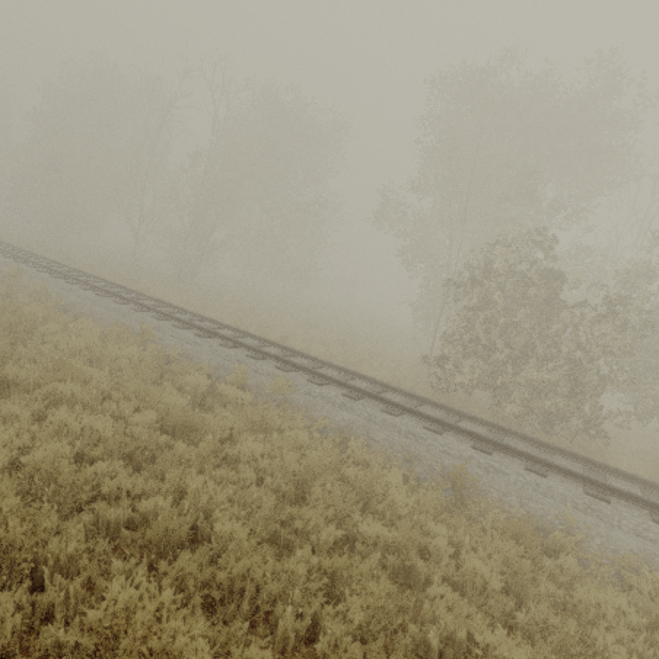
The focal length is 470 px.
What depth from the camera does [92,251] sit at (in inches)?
1293

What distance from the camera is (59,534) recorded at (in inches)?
184

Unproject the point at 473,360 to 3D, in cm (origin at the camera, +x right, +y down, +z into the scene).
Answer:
(427, 92, 1484)

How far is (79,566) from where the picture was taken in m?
4.27

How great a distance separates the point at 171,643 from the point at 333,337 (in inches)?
731

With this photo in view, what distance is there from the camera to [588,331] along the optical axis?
43.1 feet

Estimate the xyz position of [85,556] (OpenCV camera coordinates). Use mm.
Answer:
(-2298, 2122, 4232)

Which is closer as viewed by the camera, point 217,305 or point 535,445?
point 535,445

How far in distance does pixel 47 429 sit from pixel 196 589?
9.28 feet

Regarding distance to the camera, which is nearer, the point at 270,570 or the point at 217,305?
the point at 270,570

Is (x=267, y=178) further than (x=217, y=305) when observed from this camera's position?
Yes

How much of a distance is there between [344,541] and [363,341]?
16.6m

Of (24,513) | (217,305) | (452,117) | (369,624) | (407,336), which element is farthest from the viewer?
(407,336)

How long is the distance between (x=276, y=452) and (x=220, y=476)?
131 centimetres

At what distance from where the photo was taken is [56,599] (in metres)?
3.91

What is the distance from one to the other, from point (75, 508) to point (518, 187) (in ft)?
70.9

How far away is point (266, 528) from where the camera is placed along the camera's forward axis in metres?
5.83

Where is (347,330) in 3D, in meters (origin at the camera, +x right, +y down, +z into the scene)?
(0.90, 0.00, 26.72)

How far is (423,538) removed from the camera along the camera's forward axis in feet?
19.9

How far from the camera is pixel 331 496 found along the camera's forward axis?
257 inches

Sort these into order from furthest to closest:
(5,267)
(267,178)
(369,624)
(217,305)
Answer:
(267,178), (217,305), (5,267), (369,624)

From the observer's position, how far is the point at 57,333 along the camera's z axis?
10.9 m

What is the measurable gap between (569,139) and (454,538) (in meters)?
23.5
